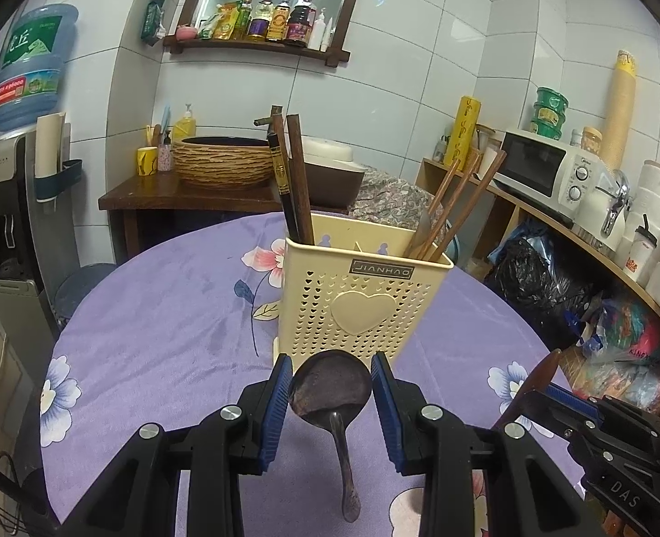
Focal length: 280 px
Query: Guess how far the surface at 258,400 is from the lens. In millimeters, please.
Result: It's roughly 82 millimeters from the lens.
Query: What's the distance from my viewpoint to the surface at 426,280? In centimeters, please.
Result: Maybe 22.6 centimeters.
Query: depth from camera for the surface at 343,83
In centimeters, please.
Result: 102.7 centimeters.
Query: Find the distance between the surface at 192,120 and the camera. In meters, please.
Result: About 0.924 meters from the camera.
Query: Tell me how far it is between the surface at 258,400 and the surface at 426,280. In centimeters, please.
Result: Roughly 18.1 centimeters.
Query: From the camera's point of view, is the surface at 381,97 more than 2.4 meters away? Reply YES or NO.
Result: NO
